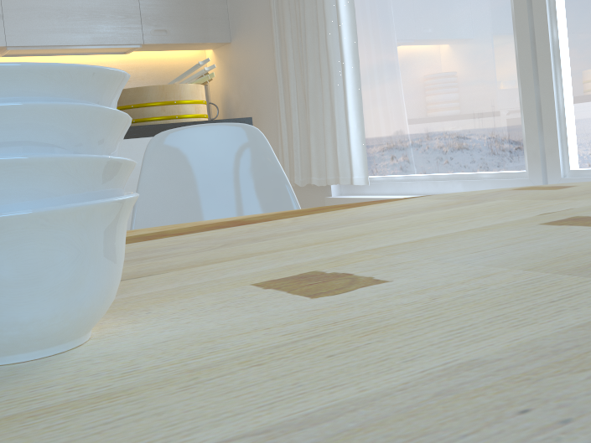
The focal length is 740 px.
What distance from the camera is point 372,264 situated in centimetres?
60

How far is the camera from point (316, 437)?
258mm

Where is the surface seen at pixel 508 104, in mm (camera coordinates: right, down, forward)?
(871, -481, 3038)

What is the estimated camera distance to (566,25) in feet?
9.03

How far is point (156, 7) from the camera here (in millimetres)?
4462

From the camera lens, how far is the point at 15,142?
37 cm

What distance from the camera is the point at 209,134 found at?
5.38 ft

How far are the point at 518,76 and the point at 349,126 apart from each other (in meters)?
0.94

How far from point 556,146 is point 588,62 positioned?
33 centimetres

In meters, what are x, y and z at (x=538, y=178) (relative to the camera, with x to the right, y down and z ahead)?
(0.95, -0.17, 2.93)

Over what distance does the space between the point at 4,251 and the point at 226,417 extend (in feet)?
0.50

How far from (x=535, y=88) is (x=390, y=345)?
2.73 meters

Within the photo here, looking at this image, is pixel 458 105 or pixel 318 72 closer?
pixel 458 105

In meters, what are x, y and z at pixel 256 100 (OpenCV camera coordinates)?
(-0.25, -0.75, 4.58)

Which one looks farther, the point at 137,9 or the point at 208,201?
the point at 137,9

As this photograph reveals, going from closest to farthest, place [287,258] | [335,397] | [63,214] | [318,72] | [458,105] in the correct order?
[335,397] → [63,214] → [287,258] → [458,105] → [318,72]

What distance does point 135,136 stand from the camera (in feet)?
7.70

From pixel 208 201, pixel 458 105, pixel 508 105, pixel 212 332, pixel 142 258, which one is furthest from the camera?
pixel 458 105

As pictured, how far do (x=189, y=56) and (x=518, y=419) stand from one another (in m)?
4.96

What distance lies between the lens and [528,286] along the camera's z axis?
461 mm

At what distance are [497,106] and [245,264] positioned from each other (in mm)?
2627

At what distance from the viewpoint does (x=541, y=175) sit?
291 centimetres
